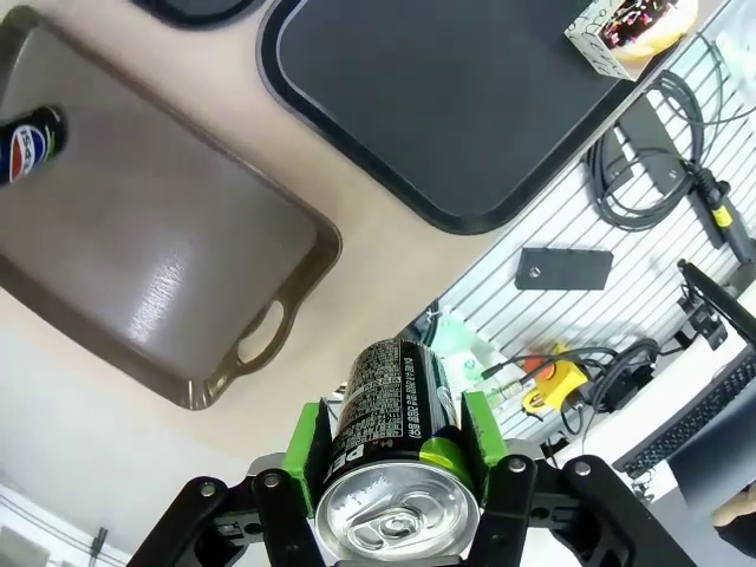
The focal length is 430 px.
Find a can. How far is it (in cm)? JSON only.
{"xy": [397, 502], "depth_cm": 11.4}
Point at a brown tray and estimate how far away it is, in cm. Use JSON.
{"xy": [145, 241], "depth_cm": 35.9}
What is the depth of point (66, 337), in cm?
38.2
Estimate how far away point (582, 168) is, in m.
0.504
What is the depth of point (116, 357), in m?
0.412
